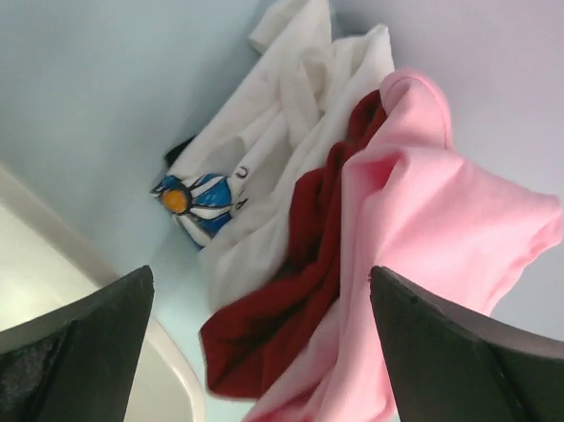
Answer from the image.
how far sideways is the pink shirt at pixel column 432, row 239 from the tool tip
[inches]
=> 3.2 in right
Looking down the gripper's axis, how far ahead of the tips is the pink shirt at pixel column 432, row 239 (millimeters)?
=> ~26 mm
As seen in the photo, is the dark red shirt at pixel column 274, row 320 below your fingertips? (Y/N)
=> Y
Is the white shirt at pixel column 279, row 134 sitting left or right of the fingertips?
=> right
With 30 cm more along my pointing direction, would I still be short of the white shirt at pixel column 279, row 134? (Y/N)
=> N
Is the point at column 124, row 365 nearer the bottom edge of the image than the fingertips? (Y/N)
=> Y
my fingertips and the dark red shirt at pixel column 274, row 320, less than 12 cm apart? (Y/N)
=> Y
